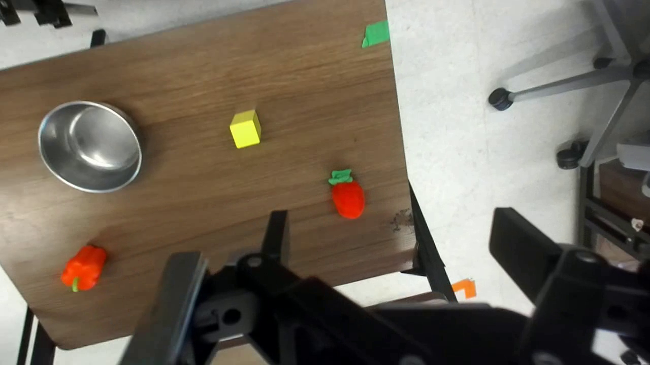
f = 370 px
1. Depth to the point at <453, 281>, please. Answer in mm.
The point at <453, 281> has a depth from the camera of 1615 mm.
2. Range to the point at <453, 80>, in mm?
The point at <453, 80> sits 1251 mm from the camera.
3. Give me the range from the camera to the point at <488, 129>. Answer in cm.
Measured from the camera, the point at <488, 129> is 133.4 cm away.
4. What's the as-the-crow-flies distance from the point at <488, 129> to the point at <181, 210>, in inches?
The Euclidean distance from the point at <488, 129> to the point at <181, 210> measures 44.9 in.
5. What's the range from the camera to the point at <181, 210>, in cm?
The camera sees the point at <181, 210> at a depth of 55.0 cm.
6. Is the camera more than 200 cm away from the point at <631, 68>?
no
